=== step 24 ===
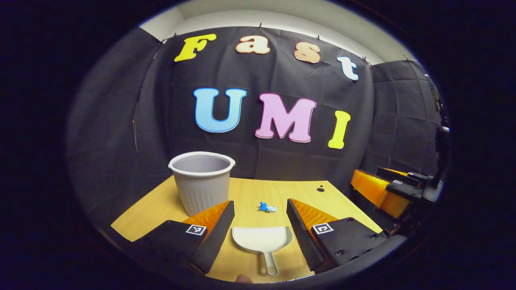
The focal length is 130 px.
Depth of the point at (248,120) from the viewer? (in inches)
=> 29.7
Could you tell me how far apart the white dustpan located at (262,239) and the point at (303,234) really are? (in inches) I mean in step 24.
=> 13.3
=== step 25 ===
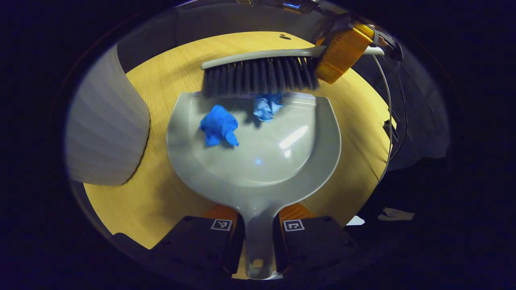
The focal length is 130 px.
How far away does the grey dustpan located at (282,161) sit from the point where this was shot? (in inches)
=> 6.3
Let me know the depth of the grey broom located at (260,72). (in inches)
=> 4.9
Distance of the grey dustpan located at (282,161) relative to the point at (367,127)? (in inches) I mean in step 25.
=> 10.1
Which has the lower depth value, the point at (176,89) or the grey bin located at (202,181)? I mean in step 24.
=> grey bin located at (202,181)
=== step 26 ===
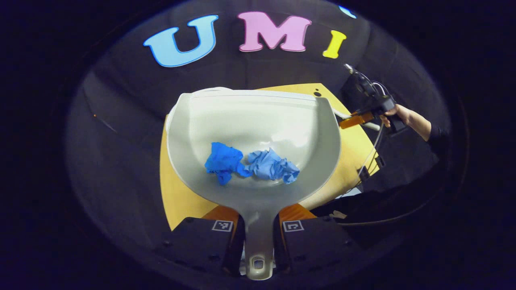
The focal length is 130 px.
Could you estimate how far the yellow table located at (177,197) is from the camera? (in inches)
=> 15.6
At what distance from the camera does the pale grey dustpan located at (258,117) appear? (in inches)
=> 6.4
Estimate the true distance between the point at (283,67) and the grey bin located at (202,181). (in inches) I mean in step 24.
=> 35.6
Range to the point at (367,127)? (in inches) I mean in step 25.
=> 8.9
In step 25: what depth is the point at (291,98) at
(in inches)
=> 6.3
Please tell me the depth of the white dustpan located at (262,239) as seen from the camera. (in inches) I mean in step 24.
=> 11.9
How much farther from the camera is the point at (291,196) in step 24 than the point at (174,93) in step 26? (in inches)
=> 5.5
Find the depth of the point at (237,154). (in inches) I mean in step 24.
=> 31.0
